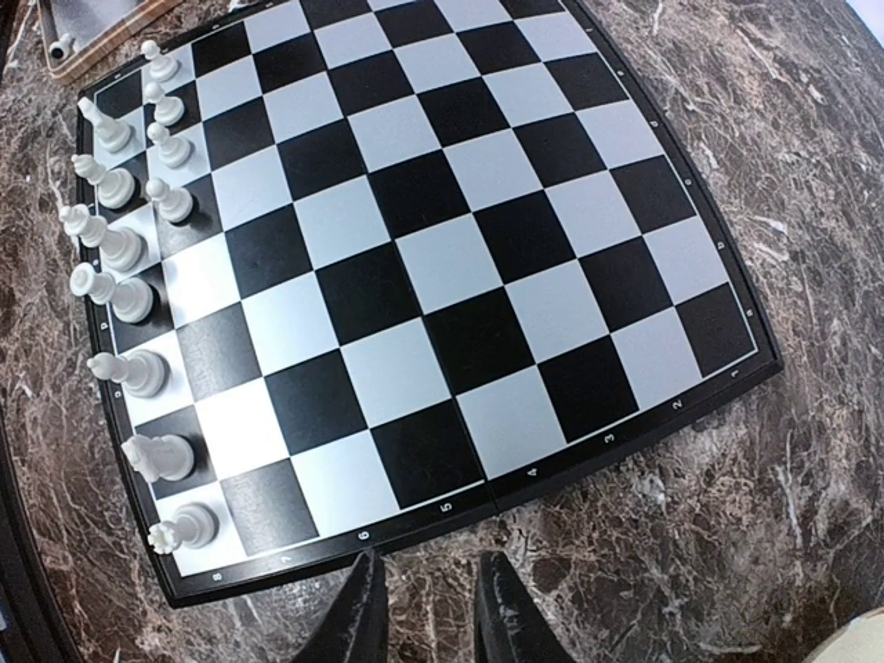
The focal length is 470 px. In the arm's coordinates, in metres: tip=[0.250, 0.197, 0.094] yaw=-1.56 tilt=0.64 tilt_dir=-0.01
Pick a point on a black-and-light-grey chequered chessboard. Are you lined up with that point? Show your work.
Black-and-light-grey chequered chessboard: pixel (449, 283)
Going straight down, the gripper lands at: (430, 515)
Error right in the picture: about 0.008 m
Error up in the picture: about 0.085 m
Picture right, in the arm's axes = (cos(yaw), sin(yaw)) = (cos(-1.56), sin(-1.56)) = (0.011, -1.000)
Picture up, in the arm's axes = (-sin(yaw), cos(yaw)) = (1.000, 0.011)
Move = error right * picture right + error up * picture up = 0.008 * (0.011, -1.000) + 0.085 * (1.000, 0.011) = (0.085, -0.007) m
Goal = tip + move = (0.250, 0.197) + (0.085, -0.007) = (0.335, 0.190) m
Distance to move = sqrt(0.085^2 + (-0.007)^2) = 0.085 m
Lined up (within 0.02 m)? 0.085 >= 0.02, so no
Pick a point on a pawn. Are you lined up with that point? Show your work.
Pawn: pixel (173, 200)
Going straight down, the gripper lands at: (430, 515)
Error right in the picture: about -0.107 m
Error up in the picture: about 0.122 m
Picture right, in the arm's axes = (cos(yaw), sin(yaw)) = (cos(-1.56), sin(-1.56)) = (0.011, -1.000)
Picture up, in the arm's axes = (-sin(yaw), cos(yaw)) = (1.000, 0.011)
Move = error right * picture right + error up * picture up = -0.107 * (0.011, -1.000) + 0.122 * (1.000, 0.011) = (0.121, 0.108) m
Goal = tip + move = (0.250, 0.197) + (0.121, 0.108) = (0.371, 0.305) m
Distance to move = sqrt(0.121^2 + 0.108^2) = 0.162 m
Lined up (within 0.02 m)? 0.162 >= 0.02, so no
